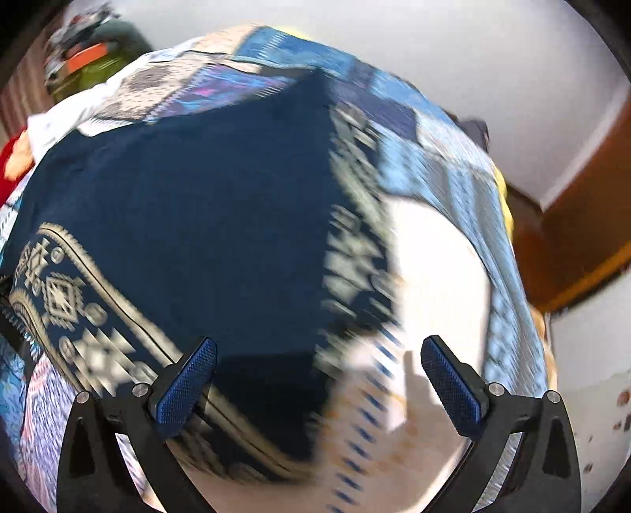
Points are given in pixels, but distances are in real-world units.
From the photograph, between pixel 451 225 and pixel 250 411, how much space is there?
178 millimetres

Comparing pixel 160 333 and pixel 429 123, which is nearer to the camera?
pixel 160 333

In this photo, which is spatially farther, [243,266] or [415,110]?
[415,110]

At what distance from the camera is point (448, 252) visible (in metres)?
0.149

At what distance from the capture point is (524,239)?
1.133 m

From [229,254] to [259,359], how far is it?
2.24 inches

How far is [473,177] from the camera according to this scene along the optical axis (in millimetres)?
240

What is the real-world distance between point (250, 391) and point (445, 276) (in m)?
0.133

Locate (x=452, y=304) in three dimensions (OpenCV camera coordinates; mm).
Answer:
(87, 24, 136)

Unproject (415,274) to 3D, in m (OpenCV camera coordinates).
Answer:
(0.060, 0.005, 0.141)

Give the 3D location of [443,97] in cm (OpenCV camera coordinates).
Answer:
(69.9, -92.8, 95.8)

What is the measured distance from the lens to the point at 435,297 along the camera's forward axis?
0.136 metres

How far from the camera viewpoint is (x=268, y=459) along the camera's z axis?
0.083 m

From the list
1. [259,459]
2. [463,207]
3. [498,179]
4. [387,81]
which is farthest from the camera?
[387,81]

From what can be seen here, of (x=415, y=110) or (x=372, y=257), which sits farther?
(x=415, y=110)

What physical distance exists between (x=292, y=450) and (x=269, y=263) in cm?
9.5

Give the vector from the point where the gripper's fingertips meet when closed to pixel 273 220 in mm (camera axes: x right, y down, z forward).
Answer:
(-27, -63, 8)

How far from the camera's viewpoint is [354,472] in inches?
3.28

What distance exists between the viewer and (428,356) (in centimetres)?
9.7

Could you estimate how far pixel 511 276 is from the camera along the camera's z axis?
172mm

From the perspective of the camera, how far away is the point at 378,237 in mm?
150

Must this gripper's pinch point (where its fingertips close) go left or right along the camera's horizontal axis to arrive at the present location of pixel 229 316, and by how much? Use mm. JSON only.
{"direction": "left", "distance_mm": 44}

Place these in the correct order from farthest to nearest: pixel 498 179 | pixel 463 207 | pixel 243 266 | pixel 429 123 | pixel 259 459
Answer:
pixel 429 123 > pixel 498 179 > pixel 463 207 > pixel 243 266 > pixel 259 459

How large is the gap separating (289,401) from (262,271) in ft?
0.217

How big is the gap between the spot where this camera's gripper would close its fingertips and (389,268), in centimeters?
5.6

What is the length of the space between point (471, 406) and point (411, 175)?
0.189 meters

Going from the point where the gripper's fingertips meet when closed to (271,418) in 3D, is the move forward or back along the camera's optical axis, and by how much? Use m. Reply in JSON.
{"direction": "back", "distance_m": 0.036}
